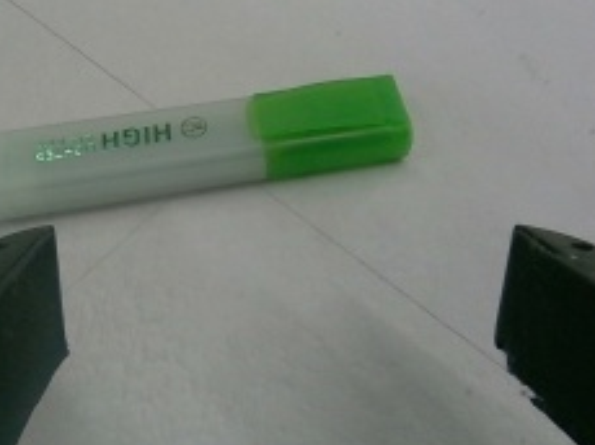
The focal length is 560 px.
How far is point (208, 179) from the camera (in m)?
0.151
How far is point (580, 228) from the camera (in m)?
0.144
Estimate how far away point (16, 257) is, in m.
0.085
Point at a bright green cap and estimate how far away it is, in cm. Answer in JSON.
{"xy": [332, 128], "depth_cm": 14.9}
